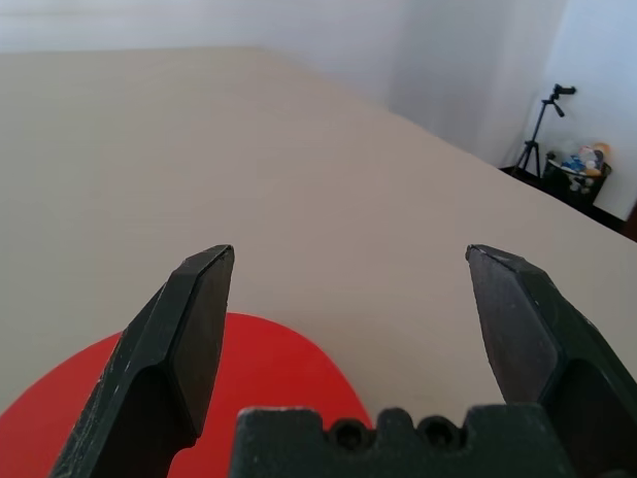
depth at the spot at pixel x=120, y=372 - 71 mm
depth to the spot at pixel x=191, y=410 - 81 mm
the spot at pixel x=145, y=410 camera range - 70 mm
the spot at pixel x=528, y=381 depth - 86 mm
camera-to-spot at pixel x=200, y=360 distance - 89 mm
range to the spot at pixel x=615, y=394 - 67 mm
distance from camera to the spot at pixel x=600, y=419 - 71 mm
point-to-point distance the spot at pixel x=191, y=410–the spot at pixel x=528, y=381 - 71 mm
